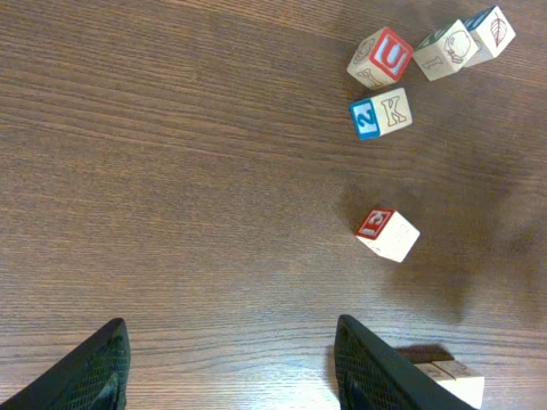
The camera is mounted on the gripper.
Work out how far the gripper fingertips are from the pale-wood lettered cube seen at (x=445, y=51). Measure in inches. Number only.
11.9

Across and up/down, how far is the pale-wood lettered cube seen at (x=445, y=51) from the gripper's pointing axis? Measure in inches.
6.6 right, then 2.1 up

